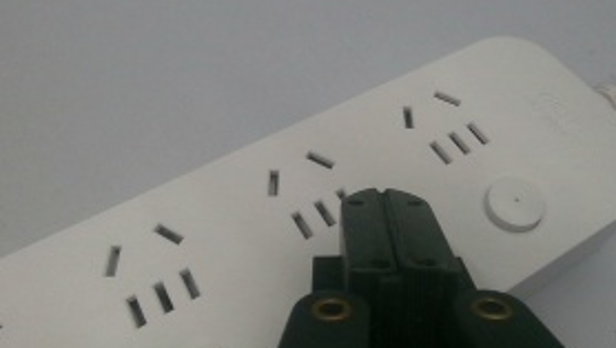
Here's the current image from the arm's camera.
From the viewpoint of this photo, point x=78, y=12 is 209 mm away.
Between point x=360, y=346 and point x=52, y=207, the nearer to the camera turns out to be point x=360, y=346.
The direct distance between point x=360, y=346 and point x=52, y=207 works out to 132 mm.
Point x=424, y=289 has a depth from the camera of 73 mm.
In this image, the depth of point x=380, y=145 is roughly 129 mm.
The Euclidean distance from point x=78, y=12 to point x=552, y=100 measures 187 mm.
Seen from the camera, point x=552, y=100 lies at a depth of 135 mm.
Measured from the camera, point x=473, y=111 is 134 mm away.
